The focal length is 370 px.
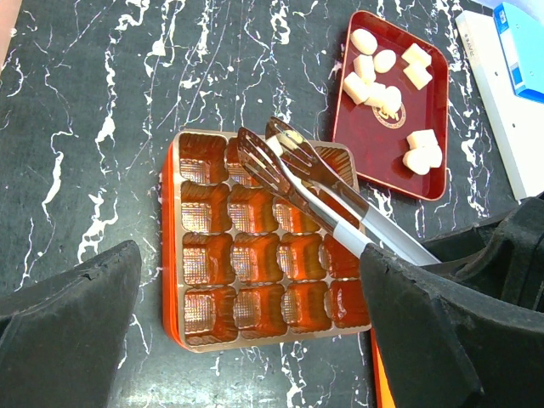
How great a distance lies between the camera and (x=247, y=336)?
29.1 centimetres

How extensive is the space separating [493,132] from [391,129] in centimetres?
20.1

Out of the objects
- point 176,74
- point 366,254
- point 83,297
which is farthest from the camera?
point 176,74

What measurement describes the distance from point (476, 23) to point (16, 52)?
647mm

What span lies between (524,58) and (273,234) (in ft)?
1.786

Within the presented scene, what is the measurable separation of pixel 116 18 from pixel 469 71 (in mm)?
518

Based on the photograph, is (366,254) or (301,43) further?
(301,43)

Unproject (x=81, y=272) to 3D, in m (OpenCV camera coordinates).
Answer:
(-0.055, 0.020, 0.102)

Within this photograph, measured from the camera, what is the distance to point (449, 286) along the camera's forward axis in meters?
0.098

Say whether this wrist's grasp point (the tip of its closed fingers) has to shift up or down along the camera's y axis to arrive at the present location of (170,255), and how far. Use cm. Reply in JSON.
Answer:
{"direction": "down", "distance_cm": 2.2}

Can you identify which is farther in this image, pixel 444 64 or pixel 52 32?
pixel 444 64

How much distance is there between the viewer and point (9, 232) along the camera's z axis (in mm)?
292

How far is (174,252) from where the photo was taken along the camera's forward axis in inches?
11.16

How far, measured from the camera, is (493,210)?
529mm

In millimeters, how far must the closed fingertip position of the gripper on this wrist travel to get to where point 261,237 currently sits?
193

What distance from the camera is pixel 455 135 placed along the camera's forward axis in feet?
1.763

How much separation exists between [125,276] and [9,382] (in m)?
0.062

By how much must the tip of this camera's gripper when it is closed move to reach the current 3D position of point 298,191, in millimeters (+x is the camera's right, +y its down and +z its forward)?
(27, -27, 103)

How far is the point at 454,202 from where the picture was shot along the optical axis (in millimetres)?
503

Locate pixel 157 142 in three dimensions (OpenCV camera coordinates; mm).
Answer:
(-114, -61, 361)

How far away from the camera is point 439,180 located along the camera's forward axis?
479 millimetres

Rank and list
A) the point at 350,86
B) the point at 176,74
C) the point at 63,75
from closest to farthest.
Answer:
the point at 63,75, the point at 176,74, the point at 350,86

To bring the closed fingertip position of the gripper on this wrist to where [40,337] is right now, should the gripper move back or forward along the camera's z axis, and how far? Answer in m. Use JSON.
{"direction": "back", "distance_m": 0.072}

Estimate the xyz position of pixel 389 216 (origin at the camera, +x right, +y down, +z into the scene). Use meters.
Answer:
(0.143, 0.015, 0.453)

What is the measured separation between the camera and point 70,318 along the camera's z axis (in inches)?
3.54

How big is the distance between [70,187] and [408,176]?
389 millimetres

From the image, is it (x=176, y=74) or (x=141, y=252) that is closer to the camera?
(x=141, y=252)
